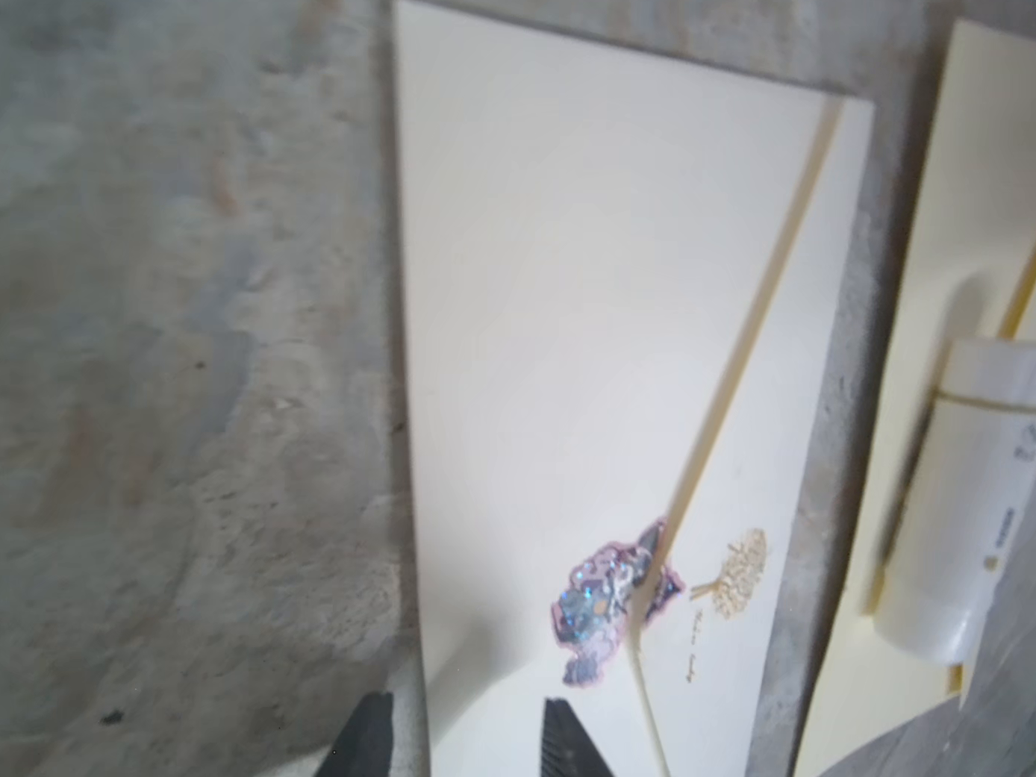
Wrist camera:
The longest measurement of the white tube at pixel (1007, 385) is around 9.0 centimetres.
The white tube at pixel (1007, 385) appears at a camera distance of 13.4 centimetres.
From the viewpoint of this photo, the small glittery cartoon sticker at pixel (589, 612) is 11.5 centimetres away.
